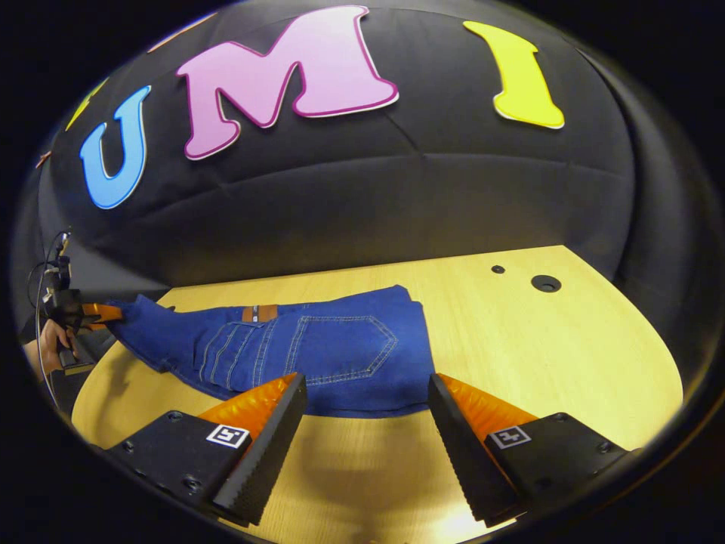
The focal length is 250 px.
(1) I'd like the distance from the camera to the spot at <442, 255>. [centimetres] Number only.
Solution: 46.2
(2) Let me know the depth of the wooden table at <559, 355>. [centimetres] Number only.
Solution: 20.0
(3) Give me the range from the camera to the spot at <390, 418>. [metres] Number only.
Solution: 0.193
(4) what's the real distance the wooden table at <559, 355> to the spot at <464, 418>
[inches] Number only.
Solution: 8.7
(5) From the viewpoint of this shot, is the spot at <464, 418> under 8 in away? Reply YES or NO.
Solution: YES
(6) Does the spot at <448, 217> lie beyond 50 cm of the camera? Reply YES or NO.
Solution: NO
